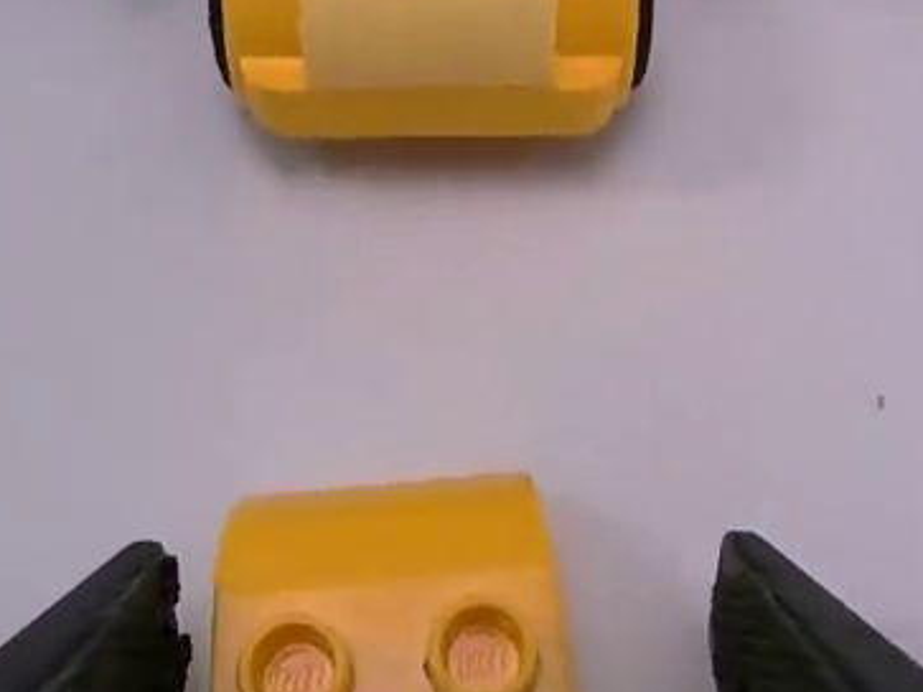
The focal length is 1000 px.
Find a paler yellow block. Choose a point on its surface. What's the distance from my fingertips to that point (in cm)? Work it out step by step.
Where the fingertips would meet: pixel (447, 593), depth: about 9.5 cm
Paler yellow block: pixel (390, 634), depth: about 8.7 cm
Forward = object depth - fingertip depth = 8.7 - 9.5 = -0.8 cm
Right of the fingertips: about -0.5 cm
Down from the fingertips: about 0.1 cm
Distance = sqrt(forward^2 + right^2 + down^2) = sqrt((-0.8)^2 + (-0.5)^2 + 0.1^2) = 0.9 cm
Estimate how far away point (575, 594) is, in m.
0.110
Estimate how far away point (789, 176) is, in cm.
14.6
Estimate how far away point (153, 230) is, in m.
0.142
